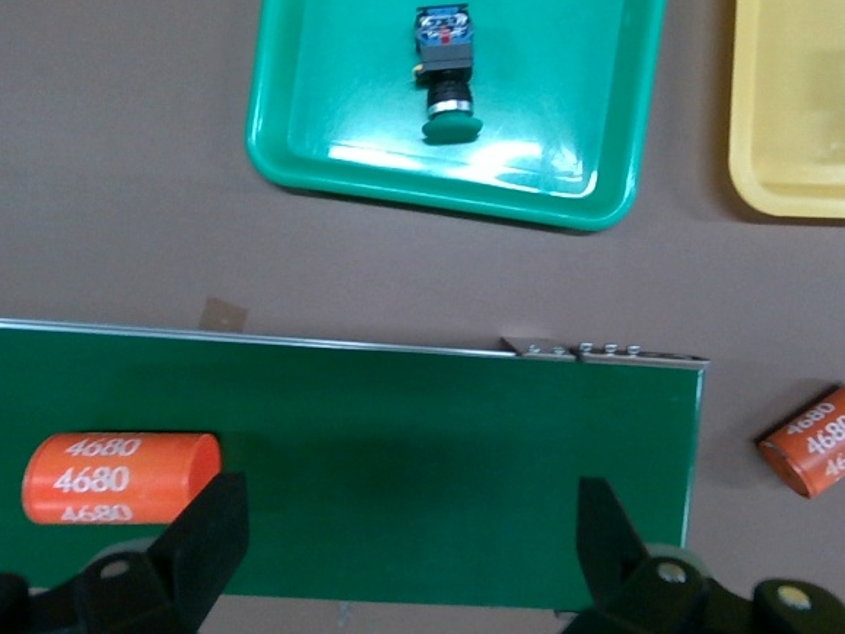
Which side of the photo is the green tray at 565,5 on, left or right? Right.
If the green tray at 565,5 slid sideways at a constant speed, which way, right or left, would get it out of the photo later? Left.
